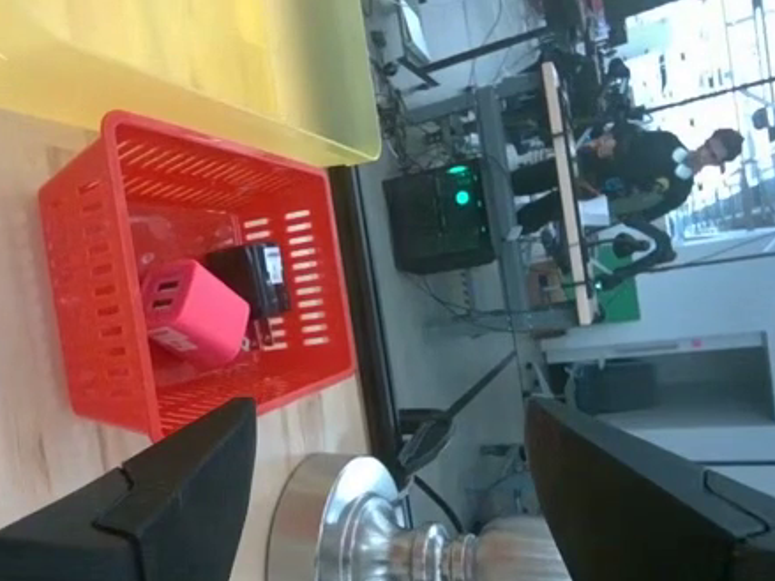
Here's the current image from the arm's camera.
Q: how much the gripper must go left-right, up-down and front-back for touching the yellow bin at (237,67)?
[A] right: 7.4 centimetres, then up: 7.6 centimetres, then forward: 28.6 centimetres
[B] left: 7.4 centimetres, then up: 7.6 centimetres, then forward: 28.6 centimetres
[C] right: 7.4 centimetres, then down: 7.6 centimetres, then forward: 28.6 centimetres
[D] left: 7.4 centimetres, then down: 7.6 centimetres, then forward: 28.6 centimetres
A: B
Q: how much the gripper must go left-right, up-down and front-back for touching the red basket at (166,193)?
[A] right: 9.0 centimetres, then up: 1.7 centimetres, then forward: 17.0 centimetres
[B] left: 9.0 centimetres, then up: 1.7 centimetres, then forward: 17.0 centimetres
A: B
